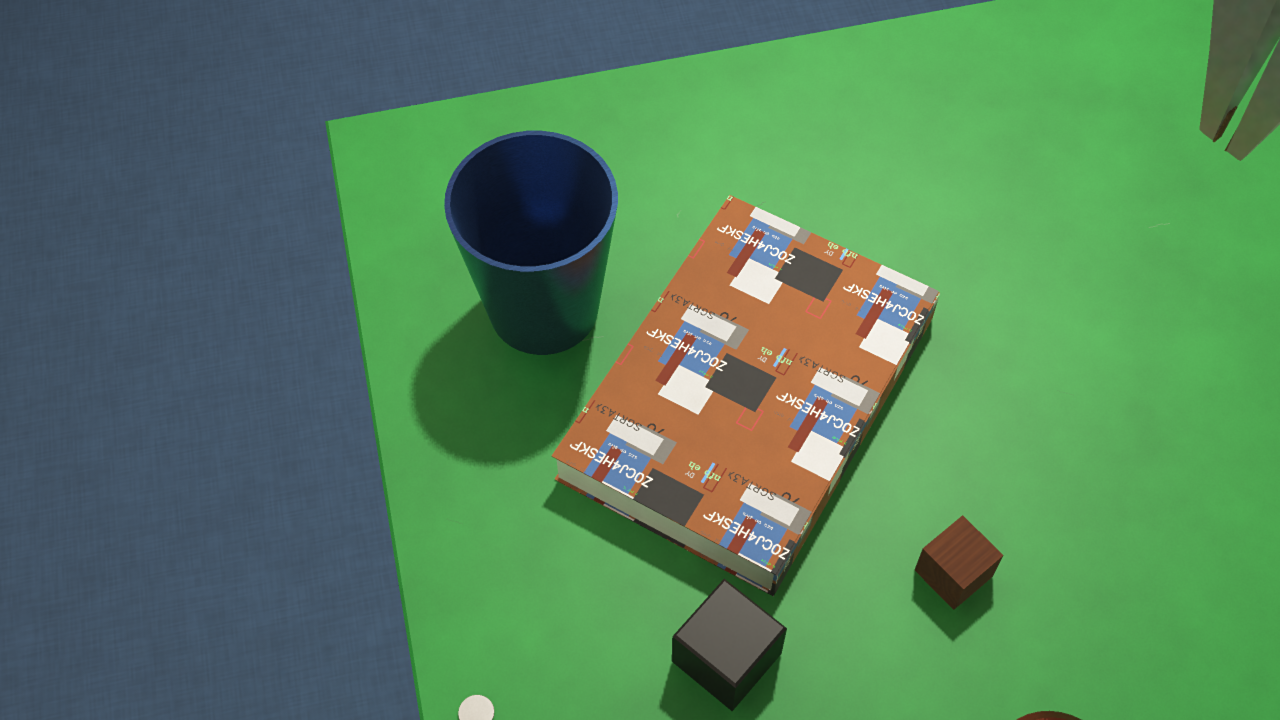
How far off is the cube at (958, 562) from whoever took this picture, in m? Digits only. 0.771
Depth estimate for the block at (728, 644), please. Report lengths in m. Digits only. 0.739
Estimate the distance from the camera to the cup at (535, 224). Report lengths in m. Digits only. 0.868
